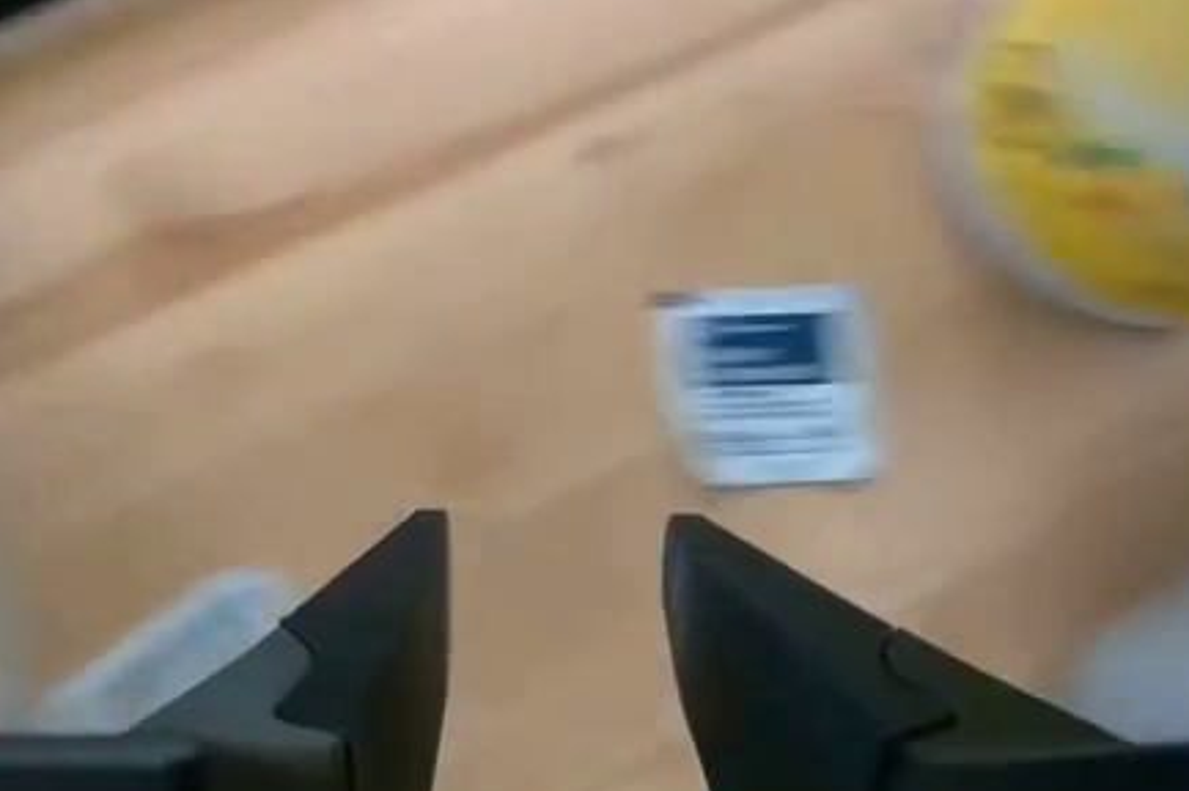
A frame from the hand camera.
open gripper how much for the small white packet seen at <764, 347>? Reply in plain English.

Around 5.3 centimetres across.

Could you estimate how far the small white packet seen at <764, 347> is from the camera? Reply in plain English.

Maybe 22.7 centimetres.

